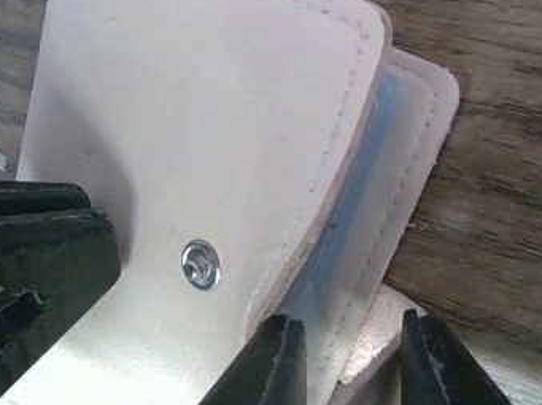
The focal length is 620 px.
To line up on the card holder @ <229, 105>, the camera view shows the gripper should go up.
The approach-axis offset between the TCP and the card holder @ <229, 105> is 0.019 m.
For the fingers to line up with the card holder @ <229, 105>, the hand should shift 0.020 m to the left.
